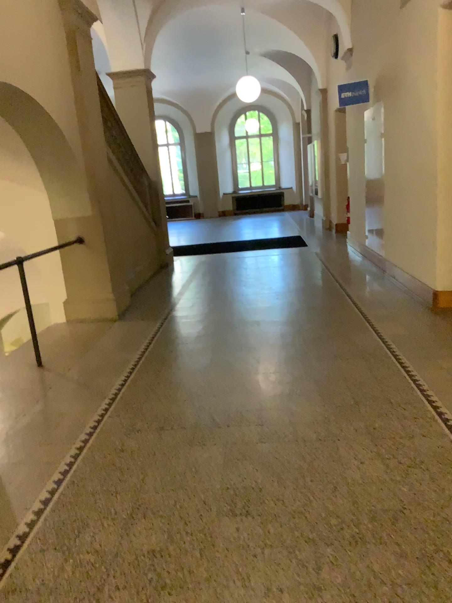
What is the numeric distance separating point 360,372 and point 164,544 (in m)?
2.01

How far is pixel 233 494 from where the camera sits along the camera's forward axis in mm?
2359

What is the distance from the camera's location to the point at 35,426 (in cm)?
322

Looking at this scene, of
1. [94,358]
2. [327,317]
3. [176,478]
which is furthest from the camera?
[327,317]

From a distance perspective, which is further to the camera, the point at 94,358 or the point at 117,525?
the point at 94,358

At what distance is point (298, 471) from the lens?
8.19 ft

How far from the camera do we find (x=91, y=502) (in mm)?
2385

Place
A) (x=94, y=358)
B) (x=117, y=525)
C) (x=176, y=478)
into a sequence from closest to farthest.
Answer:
(x=117, y=525) < (x=176, y=478) < (x=94, y=358)

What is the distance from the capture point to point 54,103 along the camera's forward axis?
470 cm

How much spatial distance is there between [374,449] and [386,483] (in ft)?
0.95

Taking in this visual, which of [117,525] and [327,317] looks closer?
[117,525]

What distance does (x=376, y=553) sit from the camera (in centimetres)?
192

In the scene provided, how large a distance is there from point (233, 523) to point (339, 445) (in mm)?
799

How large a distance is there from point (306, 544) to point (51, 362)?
3.03 meters

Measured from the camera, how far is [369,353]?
12.9ft

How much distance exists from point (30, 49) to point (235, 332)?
2991mm

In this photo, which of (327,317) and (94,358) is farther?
(327,317)

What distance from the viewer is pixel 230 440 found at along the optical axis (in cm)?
285

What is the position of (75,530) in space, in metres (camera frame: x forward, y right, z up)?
(2.20, -0.65, -1.03)

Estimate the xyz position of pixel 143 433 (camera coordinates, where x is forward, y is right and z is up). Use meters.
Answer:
(3.00, -0.49, -0.83)

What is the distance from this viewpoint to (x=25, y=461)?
2795mm

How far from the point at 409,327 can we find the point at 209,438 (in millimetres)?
2318

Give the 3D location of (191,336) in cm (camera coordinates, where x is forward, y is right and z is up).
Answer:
(473, -32, -40)
